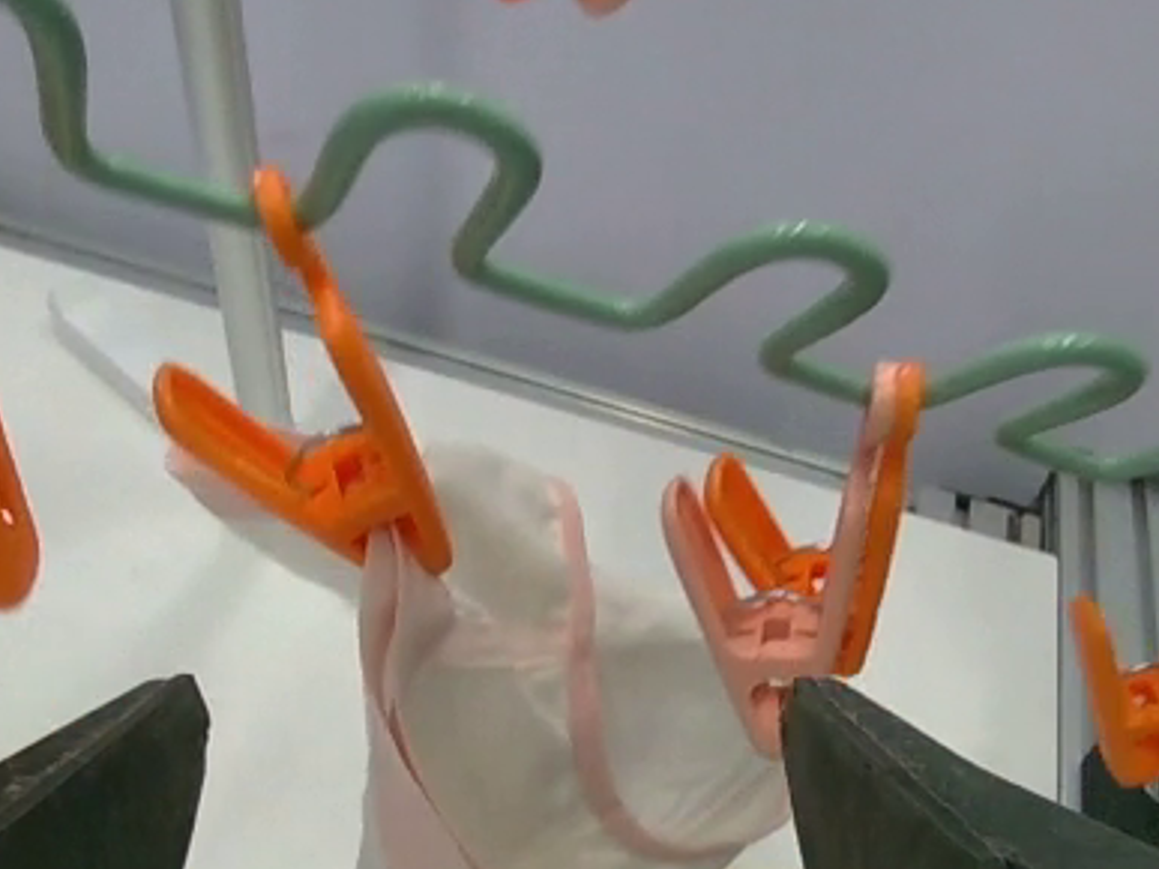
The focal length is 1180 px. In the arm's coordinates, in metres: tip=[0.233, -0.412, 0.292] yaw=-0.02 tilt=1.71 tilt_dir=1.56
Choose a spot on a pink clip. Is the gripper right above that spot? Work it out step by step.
Pink clip: at (774, 636)
Where the gripper would land: below the image
Offset right in the image ~ 0.048 m
Offset up in the image ~ 0.038 m
Image right, in the arm's axes = (cos(yaw), sin(yaw)) = (cos(-0.02), sin(-0.02)) = (1.000, -0.020)
Image up, in the arm's axes = (-sin(yaw), cos(yaw)) = (0.020, 1.000)
Move = offset right * image right + offset up * image up = 0.048 * (1.000, -0.020) + 0.038 * (0.020, 1.000) = (0.049, 0.037) m
New position = tip + move = (0.233, -0.412) + (0.049, 0.037) = (0.282, -0.375) m
Distance to move = sqrt(0.049**2 + 0.037**2) = 0.061 m
Lined up (within 0.02 m)? 0.061 >= 0.02, so no
